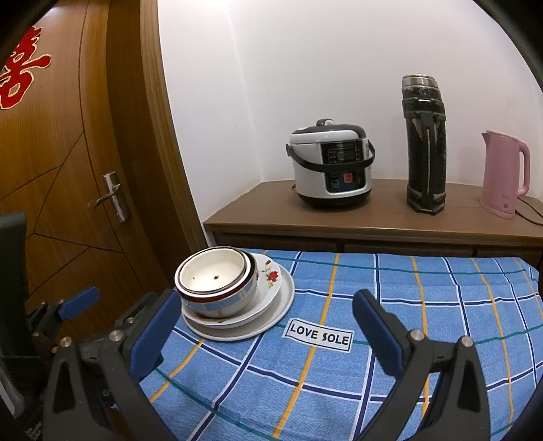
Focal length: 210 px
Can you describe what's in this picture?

Bowls and plates are stacked on a blue checked tablecloth between robot grippers, with a rice cooker, a tall black flask and a pink jug on a brown surface behind.

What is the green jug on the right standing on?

The jug on the right is pink, not green, and it stands on a brown wooden surface.

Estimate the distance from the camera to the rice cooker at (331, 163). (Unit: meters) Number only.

0.429

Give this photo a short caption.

Stacked dishes on a checked tablecloth

